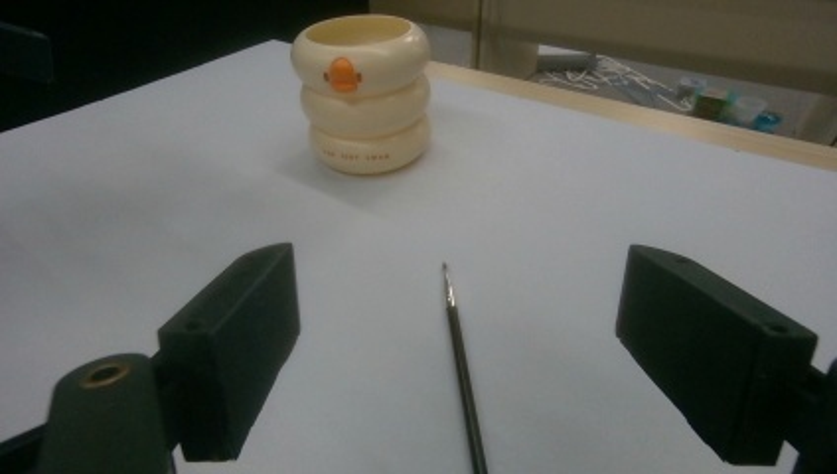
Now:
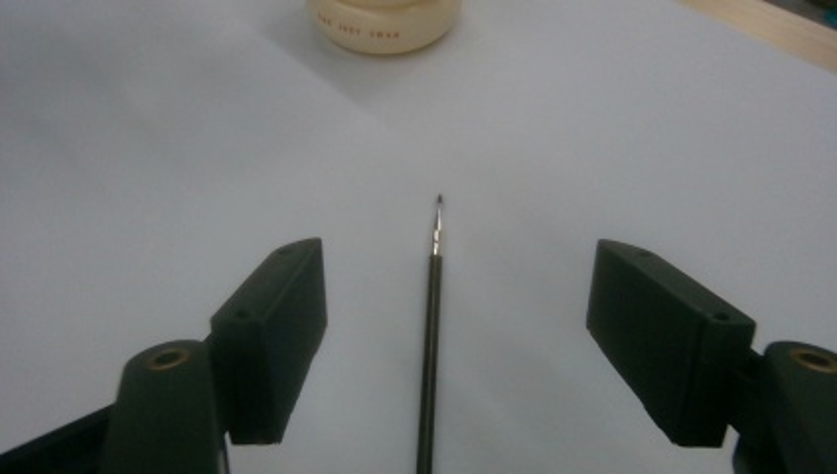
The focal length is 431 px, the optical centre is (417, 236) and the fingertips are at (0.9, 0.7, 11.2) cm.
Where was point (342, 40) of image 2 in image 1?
[343, 166]
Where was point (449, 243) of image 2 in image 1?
[460, 297]
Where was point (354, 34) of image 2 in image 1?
[353, 160]
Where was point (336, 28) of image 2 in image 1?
[339, 157]
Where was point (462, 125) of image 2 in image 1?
[451, 213]
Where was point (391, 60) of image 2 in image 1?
[384, 176]
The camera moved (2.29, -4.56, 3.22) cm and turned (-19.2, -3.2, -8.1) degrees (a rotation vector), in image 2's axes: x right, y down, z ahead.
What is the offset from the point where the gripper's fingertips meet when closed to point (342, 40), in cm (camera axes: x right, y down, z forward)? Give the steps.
In image 1: (343, 166)
Lens distortion: small
Without the rotation = (343, 166) rotated by (19.2, 3.2, 8.1) degrees = (383, -5)
Parallax in y = -5 - 40 = -45 px
Pixels from centre = -5 - 236 = -241 px
Depth = (focal length · move down - pixels from centre · move ahead) / parallax = (431 · (-4.56) - (-241) · 3.22) / (-45) = (-1965.36 - (-776.02)) / (-45) = -1189.34 / (-45) = 26.4 cm
Right of the camera = (x - centre x) · depth / focal length = (342 - 417) · 26.4 / 431 = -4.6 cm
Down from the camera = (y - centre y) · depth / focal length = (40 - 236) · 26.4 / 431 = -12.0 cm
Offset = (right, down, depth) - fingertips = (-4.6, -12.0, 26.4) - (0.9, 0.7, 11.2) = (-5.5, -12.7, 15.2) cm
Between the fingers? no
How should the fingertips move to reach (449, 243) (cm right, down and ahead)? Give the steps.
In image 1: (460, 297)
Lens distortion: small
Without the rotation = (460, 297) rotated by (19.2, 3.2, 8.1) degrees = (486, 159)
Parallax in y = 159 - 243 = -84 px
Pixels from centre = 159 - 236 = -77 px
Depth = (focal length · move down - pixels from centre · move ahead) / parallax = (431 · (-4.56) - (-77) · 3.22) / (-84) = (-1965.36 - (-247.94)) / (-84) = -1717.42 / (-84) = 20.4 cm
Right of the camera = (x - centre x) · depth / focal length = (449 - 417) · 20.4 / 431 = 1.5 cm
Down from the camera = (y - centre y) · depth / focal length = (243 - 236) · 20.4 / 431 = 0.3 cm
Offset = (right, down, depth) - fingertips = (1.5, 0.3, 20.4) - (0.9, 0.7, 11.2) = (0.6, -0.4, 9.2) cm
Between the fingers? no
